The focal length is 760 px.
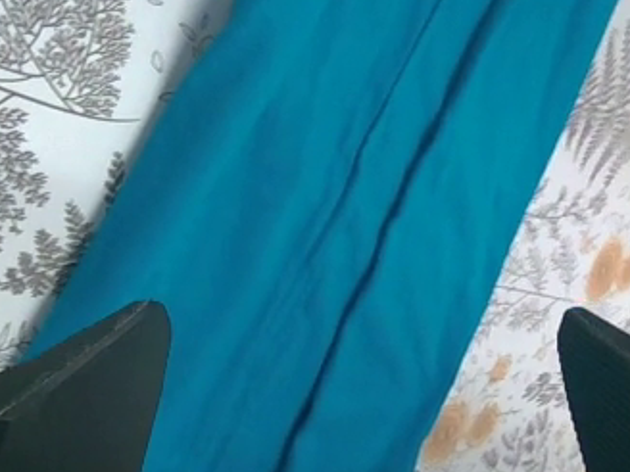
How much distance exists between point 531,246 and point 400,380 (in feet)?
0.385

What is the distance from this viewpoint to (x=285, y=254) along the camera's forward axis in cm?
29.7

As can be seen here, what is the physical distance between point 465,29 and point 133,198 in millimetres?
168

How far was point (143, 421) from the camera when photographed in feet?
0.451

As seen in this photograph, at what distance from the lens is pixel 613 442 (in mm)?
111

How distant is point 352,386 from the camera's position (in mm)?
353

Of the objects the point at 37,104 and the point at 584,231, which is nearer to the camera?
the point at 37,104

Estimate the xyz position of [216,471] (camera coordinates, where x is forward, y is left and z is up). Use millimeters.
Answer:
(314, 40, -97)

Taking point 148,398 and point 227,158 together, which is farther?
point 227,158

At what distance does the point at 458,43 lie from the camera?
1.064 ft

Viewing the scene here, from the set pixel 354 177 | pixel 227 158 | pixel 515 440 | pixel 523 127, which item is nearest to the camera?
pixel 227 158

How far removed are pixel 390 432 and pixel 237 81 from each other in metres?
0.220

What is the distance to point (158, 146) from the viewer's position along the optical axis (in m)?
0.241

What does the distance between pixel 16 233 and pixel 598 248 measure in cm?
38.2

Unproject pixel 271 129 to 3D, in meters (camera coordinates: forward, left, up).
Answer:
(0.271, 0.015, 0.038)

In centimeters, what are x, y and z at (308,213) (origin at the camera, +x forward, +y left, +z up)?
(29.8, 0.2, 0.9)

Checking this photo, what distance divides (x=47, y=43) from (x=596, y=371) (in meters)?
0.171

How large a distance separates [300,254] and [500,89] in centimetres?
13.2

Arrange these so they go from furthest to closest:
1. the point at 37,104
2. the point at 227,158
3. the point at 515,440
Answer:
the point at 515,440, the point at 227,158, the point at 37,104

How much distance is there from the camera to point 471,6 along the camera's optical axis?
1.056 ft

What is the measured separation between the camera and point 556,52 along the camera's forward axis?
0.373 metres

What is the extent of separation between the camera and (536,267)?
1.452 feet
